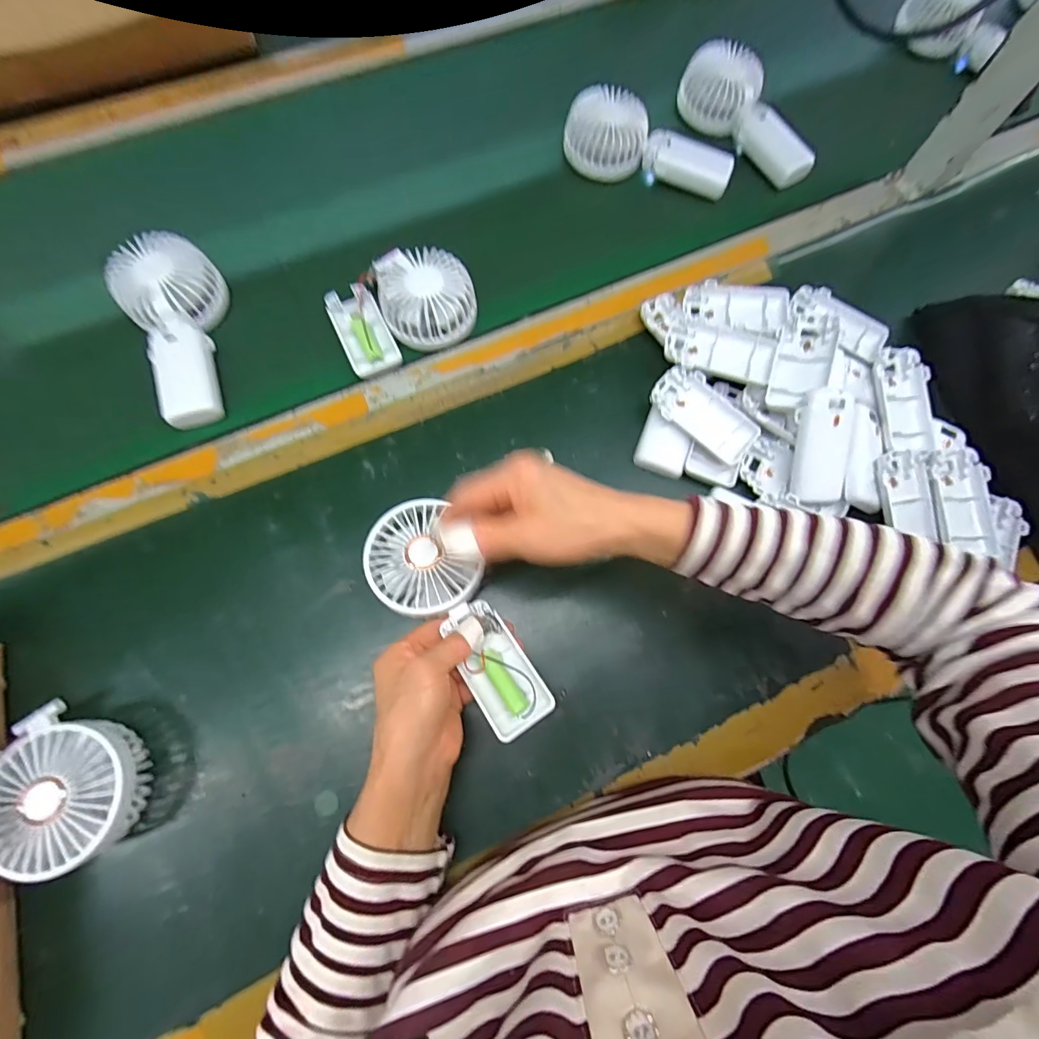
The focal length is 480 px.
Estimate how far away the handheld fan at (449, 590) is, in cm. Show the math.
Edges: (386, 511), (524, 733)
True size: about 19.1 cm
Size in the image = sqrt((524 - 386)^2 + (733 - 511)^2) = 261 px
Depth = focal length * true size / size in the image = 480 * 19.1 / 261 = 35.1 cm
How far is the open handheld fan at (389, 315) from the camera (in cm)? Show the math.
Edges: (335, 332), (471, 278)
True size: about 13.6 cm
Size in the image = sqrt((471 - 335)^2 + (332 - 278)^2) = 146 px
Depth = focal length * true size / size in the image = 480 * 13.6 / 146 = 44.7 cm
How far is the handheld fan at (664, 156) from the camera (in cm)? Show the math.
Edges: (563, 128), (734, 158)
True size: about 19.1 cm
Size in the image = sqrt((734 - 563)^2 + (158 - 128)^2) = 174 px
Depth = focal length * true size / size in the image = 480 * 19.1 / 174 = 52.7 cm
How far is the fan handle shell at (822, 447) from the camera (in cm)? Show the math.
Edges: (829, 388), (814, 507)
True size: about 10.0 cm
Size in the image = sqrt((829 - 814)^2 + (507 - 388)^2) = 120 px
Depth = focal length * true size / size in the image = 480 * 10.0 / 120 = 40.0 cm
